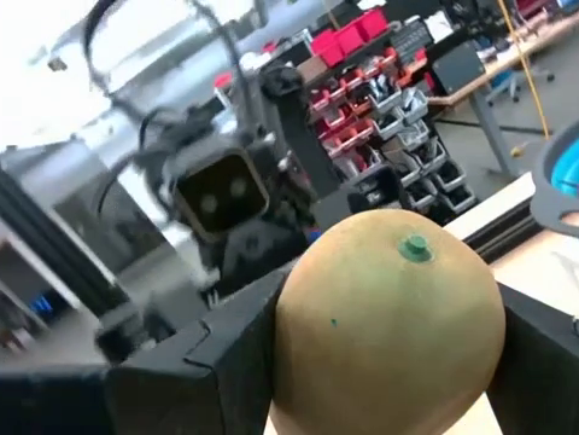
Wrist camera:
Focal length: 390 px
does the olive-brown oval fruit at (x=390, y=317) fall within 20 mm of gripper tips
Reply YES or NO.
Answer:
NO
